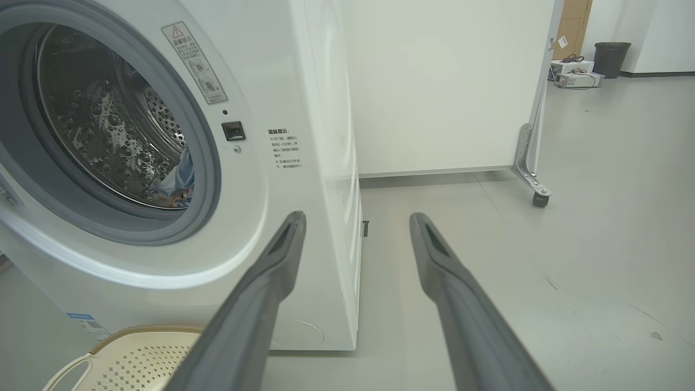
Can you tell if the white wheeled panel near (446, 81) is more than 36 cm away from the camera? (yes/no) Yes
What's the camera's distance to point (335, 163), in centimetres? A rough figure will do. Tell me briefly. 37 cm.
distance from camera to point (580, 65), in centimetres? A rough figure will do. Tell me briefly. 213 cm, roughly.
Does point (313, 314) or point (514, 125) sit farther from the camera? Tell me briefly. I'd go with point (514, 125).
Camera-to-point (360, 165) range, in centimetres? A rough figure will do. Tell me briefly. I'd estimate 94 cm.
